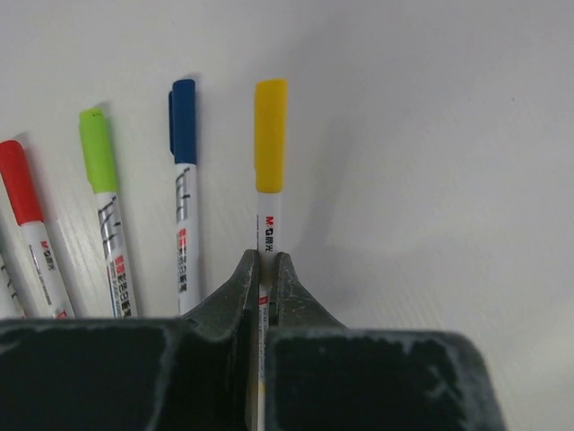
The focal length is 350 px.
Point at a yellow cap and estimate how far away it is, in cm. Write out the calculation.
Pixel: (270, 92)
Opposite edges: (270, 80), (270, 192)
Apparent size = 192 - 80 = 112 px
Physical size: about 4.0 cm
Distance from the camera = focal length * physical size / apparent size = 350 * 4.0 / 112 = 12.5 cm
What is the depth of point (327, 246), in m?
0.175
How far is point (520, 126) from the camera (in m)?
0.176
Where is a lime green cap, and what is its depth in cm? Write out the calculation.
Pixel: (99, 159)
Opposite edges: (90, 109), (103, 191)
Apparent size = sqrt((103 - 90)^2 + (191 - 109)^2) = 83 px
Physical size: about 4.1 cm
Distance from the camera = focal length * physical size / apparent size = 350 * 4.1 / 83 = 17.3 cm
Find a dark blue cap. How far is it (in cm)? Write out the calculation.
Pixel: (182, 96)
Opposite edges: (181, 80), (183, 162)
Apparent size = sqrt((183 - 181)^2 + (162 - 80)^2) = 82 px
Physical size: about 4.1 cm
Distance from the camera = focal length * physical size / apparent size = 350 * 4.1 / 82 = 17.5 cm
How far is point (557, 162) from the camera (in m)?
0.175
